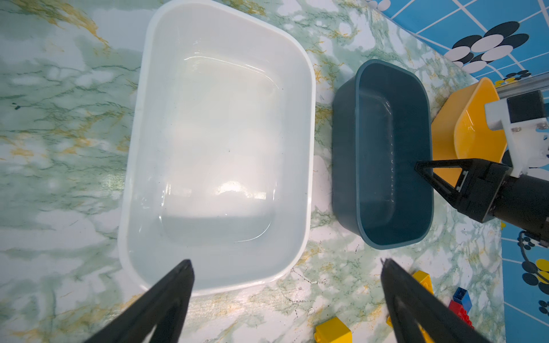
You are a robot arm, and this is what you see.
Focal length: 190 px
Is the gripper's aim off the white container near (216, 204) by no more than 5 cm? no
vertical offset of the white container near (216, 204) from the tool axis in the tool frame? 5.8 cm down
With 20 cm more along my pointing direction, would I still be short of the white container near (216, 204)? no
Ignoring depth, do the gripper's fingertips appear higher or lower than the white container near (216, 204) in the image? lower
